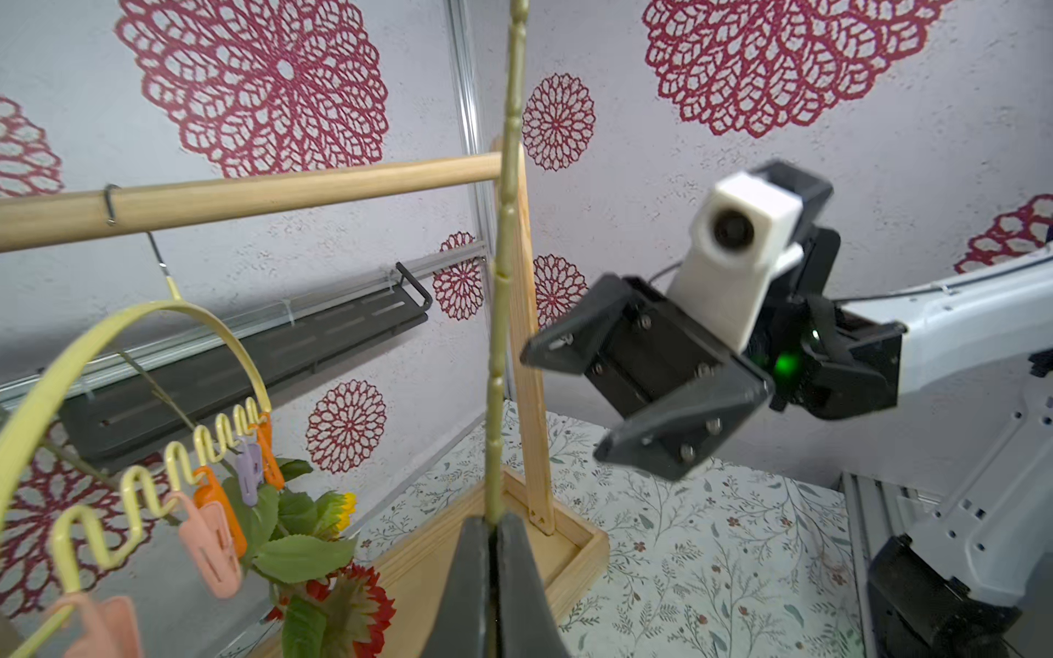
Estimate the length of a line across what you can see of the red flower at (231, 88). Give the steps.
Real size ≈ 36.0 cm
Opposite edges: (142, 88), (386, 88)
Apparent size = 386 - 142 = 244 px
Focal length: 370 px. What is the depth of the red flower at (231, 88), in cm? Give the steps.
Distance from the camera = focal length × real size / apparent size = 370 × 36.0 / 244 = 54.6 cm
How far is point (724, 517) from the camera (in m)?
0.617
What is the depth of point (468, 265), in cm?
94.0
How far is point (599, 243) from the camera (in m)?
0.807
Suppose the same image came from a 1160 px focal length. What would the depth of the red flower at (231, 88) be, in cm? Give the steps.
Distance from the camera = focal length × real size / apparent size = 1160 × 36.0 / 244 = 171.1 cm
